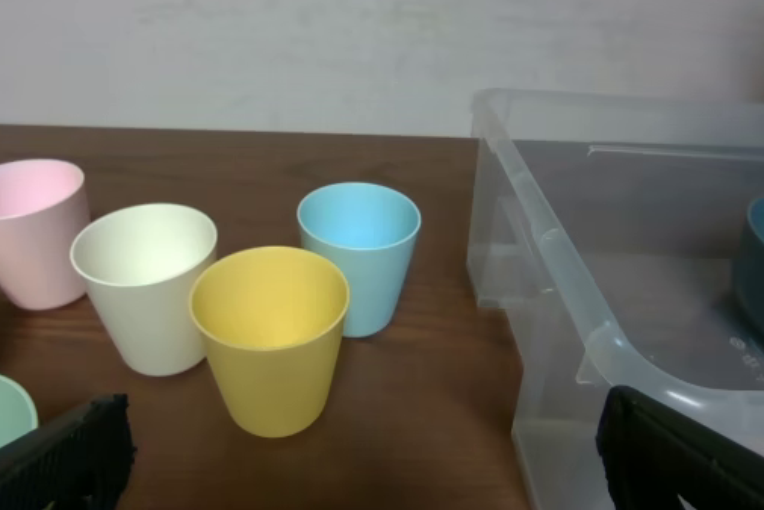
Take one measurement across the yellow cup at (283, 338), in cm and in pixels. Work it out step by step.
True size ≈ 10.0 cm
Edge pixels: (251, 250), (313, 421)
Size in pixels = √((313 - 251)² + (421 - 250)²) = 182 px
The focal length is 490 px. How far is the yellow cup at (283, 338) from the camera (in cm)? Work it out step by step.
Distance = focal length × true size / size in pixels = 490 × 10.0 / 182 = 26.9 cm
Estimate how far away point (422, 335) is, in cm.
33.8
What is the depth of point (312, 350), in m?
0.23
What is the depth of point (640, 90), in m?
0.58
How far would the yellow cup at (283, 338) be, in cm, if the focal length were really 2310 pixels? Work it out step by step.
Distance = focal length × true size / size in pixels = 2310 × 10.0 / 182 = 126.9 cm
